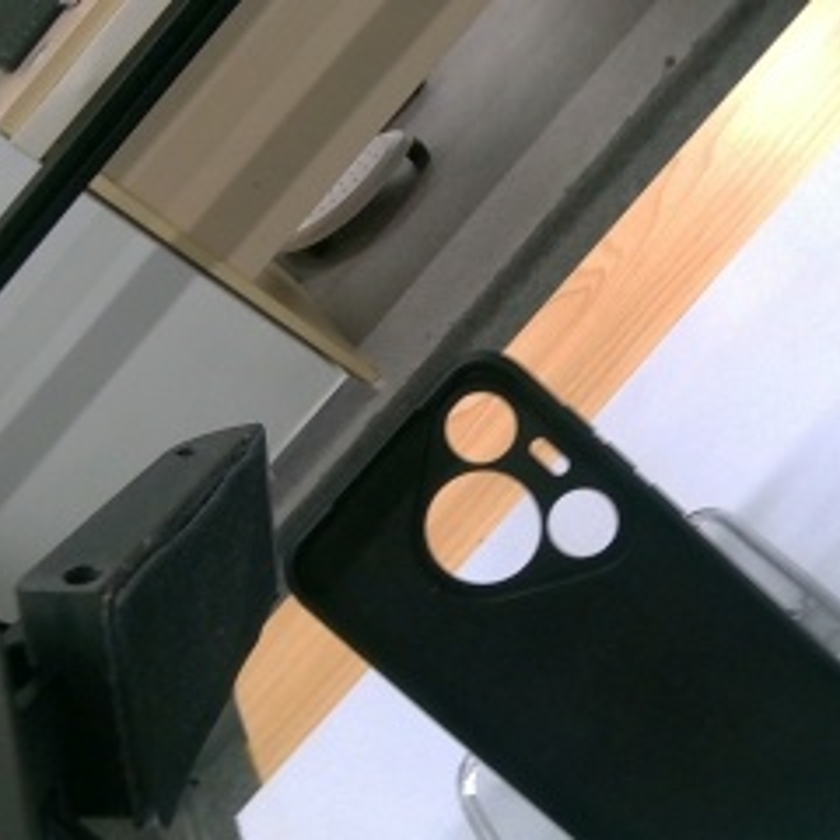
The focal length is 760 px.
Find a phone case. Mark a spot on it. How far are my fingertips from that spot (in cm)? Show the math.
Where the fingertips would meet: at (556, 469), depth ≈ 11.4 cm
Phone case: at (617, 670), depth ≈ 19.2 cm
Ahead = object depth - fingertip depth = 19.2 - 11.4 = 7.8 cm
Right of the fingertips ≈ 2.2 cm
Down from the fingertips ≈ 5.6 cm
Distance = √(ahead² + right² + down²) = √(7.8² + 2.2² + 5.6²) = 9.9 cm
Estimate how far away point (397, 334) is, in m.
1.541
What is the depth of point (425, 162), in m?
1.796
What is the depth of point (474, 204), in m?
1.593
